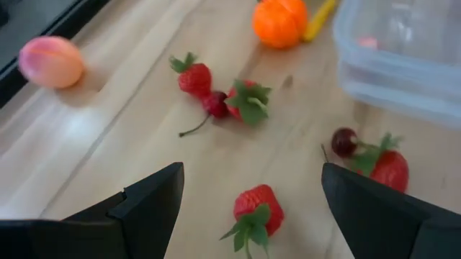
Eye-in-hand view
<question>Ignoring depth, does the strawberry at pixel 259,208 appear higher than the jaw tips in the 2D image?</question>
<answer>no</answer>
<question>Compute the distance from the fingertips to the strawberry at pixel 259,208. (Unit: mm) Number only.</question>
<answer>43</answer>
